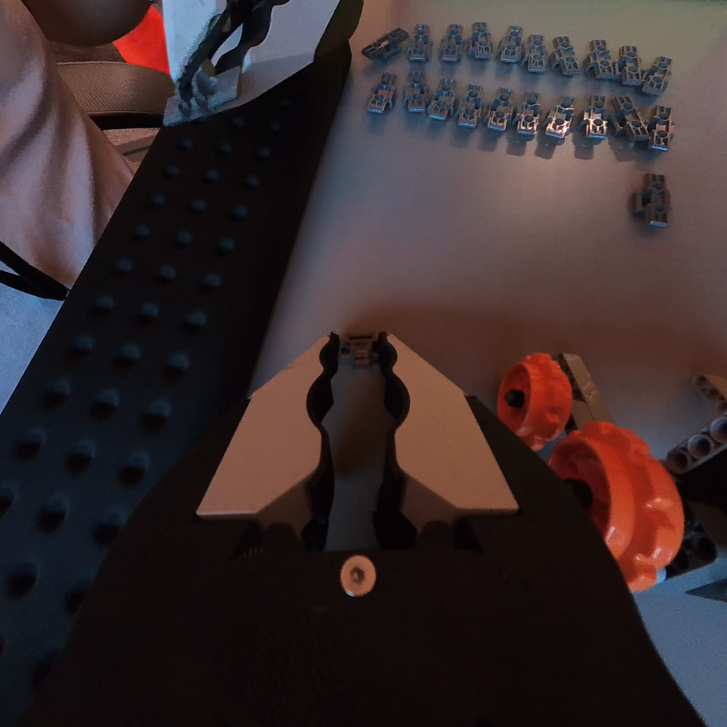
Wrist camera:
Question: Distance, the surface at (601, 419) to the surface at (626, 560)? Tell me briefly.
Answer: Approximately 6.3 cm.

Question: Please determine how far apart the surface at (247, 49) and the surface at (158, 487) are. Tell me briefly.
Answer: Close to 15.4 cm.

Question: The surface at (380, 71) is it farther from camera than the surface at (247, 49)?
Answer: Yes.

